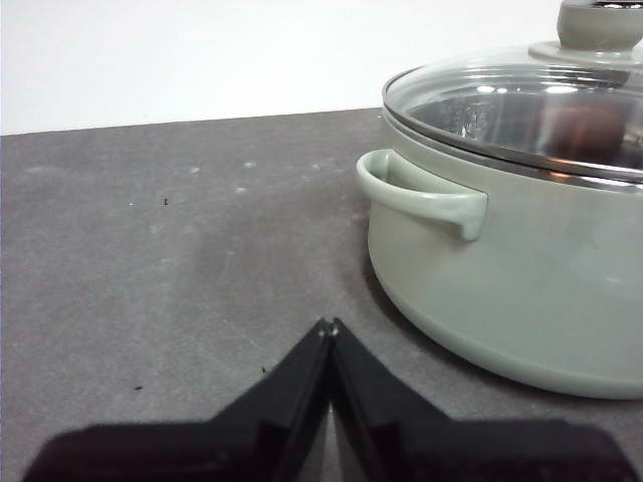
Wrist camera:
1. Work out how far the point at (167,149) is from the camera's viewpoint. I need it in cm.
Around 61.3 centimetres.
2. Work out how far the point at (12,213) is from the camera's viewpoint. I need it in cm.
Around 46.0 centimetres.
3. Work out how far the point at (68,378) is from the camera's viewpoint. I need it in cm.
Around 27.7 centimetres.
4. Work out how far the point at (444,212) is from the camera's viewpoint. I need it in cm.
Around 20.5 centimetres.
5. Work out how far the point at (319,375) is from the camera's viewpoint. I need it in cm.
Around 10.6 centimetres.
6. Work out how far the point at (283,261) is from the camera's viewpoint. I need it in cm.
Around 38.2 centimetres.
